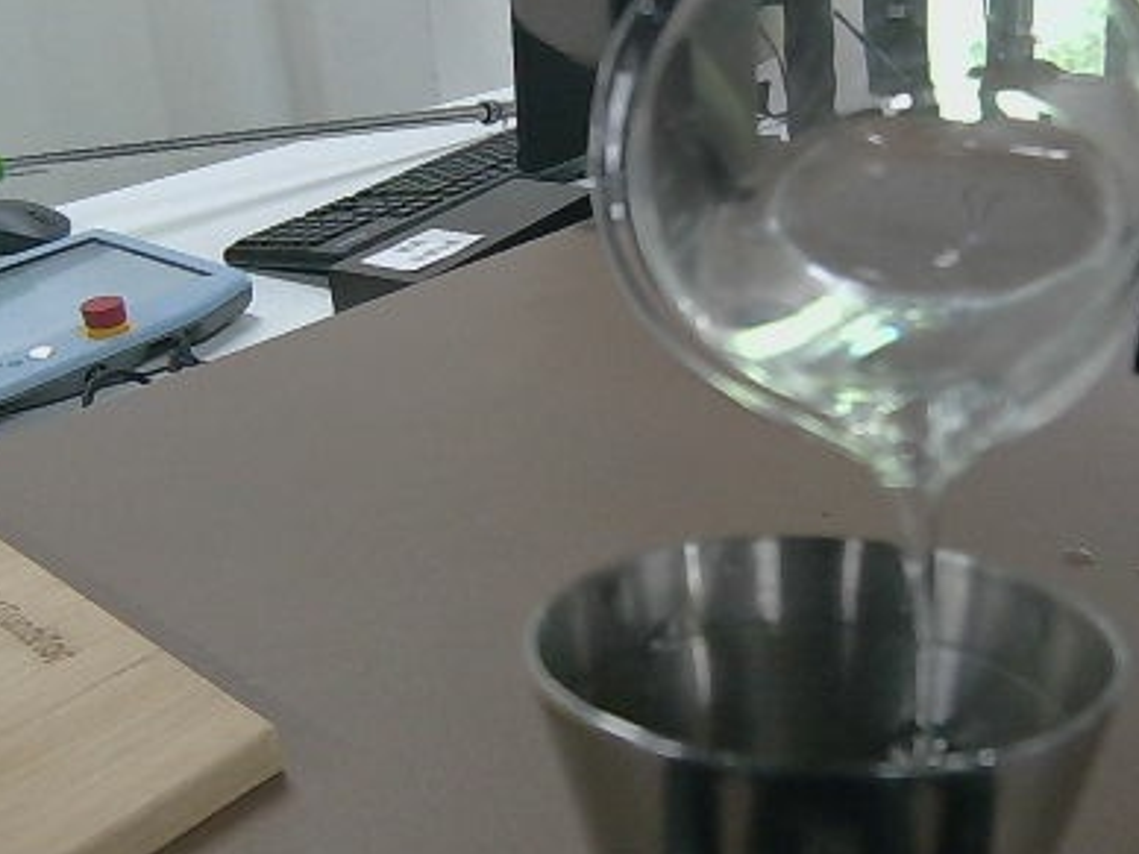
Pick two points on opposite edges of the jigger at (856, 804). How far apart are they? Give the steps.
Physical size: about 3.6 cm
Edges: (579, 804), (1072, 804)
Size in the image = 1072 - 579 = 493 px
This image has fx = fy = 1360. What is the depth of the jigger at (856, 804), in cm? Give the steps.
Depth = focal length * physical size / size in the image = 1360 * 3.6 / 493 = 9.9 cm
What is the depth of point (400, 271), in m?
0.927
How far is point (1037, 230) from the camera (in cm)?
11.6
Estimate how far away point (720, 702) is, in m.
0.125
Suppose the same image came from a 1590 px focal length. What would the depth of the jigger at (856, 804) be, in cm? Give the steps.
Depth = focal length * physical size / size in the image = 1590 * 3.6 / 493 = 11.6 cm
